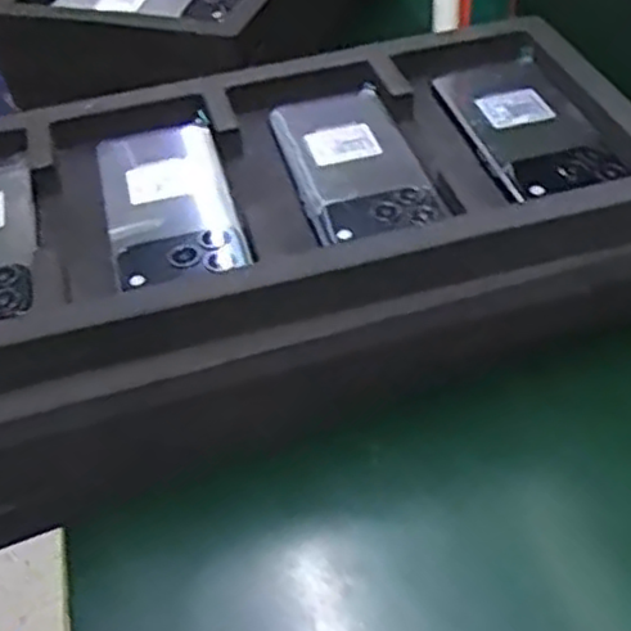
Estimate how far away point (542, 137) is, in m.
0.54
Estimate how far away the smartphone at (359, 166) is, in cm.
53.1
